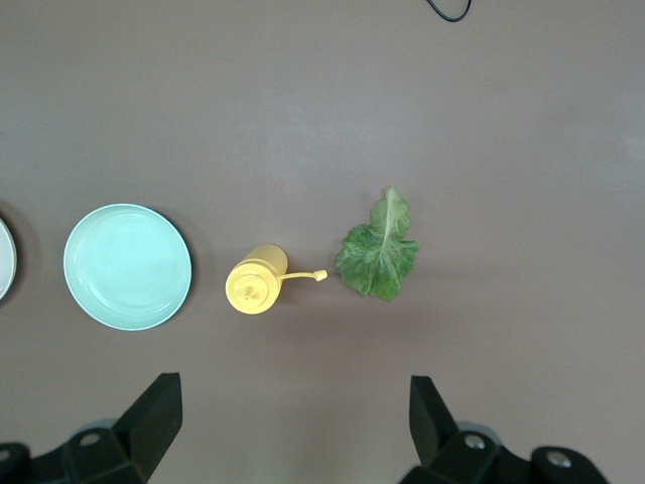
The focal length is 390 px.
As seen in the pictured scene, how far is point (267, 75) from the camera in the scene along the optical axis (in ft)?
1.898

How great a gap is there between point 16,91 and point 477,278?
76.5 cm

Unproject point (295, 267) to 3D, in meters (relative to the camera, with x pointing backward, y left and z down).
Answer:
(-0.616, 0.046, 0.038)

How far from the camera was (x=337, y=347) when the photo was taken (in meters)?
0.633

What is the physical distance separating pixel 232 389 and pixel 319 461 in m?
0.195

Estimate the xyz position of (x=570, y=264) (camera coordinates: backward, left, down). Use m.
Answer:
(-0.609, -0.387, 0.033)

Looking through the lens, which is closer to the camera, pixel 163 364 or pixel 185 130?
pixel 185 130

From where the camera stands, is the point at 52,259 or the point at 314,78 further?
the point at 52,259

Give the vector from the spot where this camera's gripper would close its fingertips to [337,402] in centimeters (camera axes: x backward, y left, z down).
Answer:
(-48.2, -3.1, 20.4)

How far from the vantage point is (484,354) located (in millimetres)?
631

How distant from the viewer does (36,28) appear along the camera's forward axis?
1.887 ft

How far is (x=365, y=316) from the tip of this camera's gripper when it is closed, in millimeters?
471

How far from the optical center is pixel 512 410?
64.3 cm

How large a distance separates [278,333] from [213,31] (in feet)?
1.543

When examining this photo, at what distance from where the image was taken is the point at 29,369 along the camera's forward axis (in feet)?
2.121

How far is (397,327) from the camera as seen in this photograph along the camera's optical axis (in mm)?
627

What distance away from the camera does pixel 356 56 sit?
1.881ft

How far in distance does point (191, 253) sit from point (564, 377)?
0.637 m

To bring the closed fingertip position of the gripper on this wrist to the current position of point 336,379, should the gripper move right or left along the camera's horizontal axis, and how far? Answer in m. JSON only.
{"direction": "right", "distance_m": 0.029}

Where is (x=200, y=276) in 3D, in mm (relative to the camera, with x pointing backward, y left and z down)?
(-621, 199, 53)

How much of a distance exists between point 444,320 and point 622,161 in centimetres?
36.0

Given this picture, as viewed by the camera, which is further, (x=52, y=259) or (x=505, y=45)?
(x=52, y=259)

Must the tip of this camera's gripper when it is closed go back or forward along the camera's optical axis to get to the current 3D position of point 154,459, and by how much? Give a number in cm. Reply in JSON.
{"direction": "back", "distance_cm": 3.6}

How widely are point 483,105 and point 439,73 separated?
8.1cm

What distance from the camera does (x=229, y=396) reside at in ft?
2.123
